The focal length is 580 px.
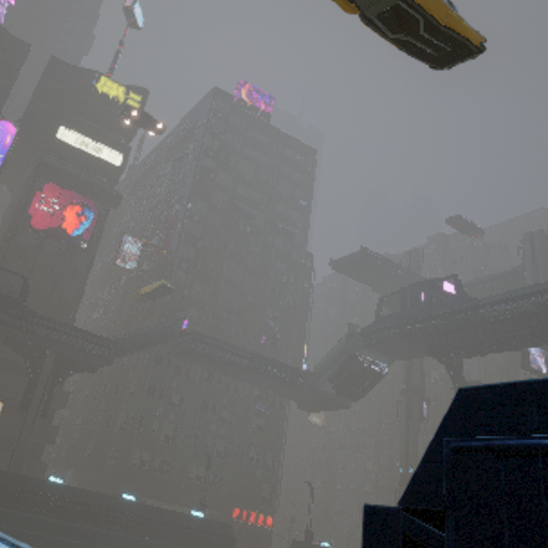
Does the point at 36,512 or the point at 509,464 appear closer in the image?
the point at 509,464

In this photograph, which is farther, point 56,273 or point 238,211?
point 238,211

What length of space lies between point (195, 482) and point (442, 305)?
1133 inches

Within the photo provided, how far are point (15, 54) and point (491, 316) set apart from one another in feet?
171

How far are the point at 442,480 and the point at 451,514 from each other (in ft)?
0.75

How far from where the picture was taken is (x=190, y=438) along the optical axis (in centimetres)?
5790

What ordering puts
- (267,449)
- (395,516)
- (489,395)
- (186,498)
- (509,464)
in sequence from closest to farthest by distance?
(509,464) → (489,395) → (395,516) → (186,498) → (267,449)

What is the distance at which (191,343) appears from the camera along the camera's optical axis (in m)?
49.5

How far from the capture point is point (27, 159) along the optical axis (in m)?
62.3

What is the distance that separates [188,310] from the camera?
62.9 metres

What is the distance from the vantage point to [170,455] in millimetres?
57868

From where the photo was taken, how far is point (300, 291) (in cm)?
7237

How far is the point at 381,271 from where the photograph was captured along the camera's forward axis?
65860 mm

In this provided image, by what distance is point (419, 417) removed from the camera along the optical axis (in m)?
66.7

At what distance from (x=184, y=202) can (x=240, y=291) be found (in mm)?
11847

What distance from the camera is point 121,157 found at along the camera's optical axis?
61.0 meters

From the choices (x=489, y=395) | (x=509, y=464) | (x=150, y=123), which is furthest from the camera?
(x=150, y=123)

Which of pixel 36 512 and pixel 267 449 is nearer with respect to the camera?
pixel 36 512

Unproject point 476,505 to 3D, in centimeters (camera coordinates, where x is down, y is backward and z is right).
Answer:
(148, -425, 129)

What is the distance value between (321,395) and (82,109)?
127ft

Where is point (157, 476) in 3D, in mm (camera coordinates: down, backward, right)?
(18677, -56625, -11285)

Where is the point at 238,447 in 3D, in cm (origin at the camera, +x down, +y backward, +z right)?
(1721, -6174, -399)

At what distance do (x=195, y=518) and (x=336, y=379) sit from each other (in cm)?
1669
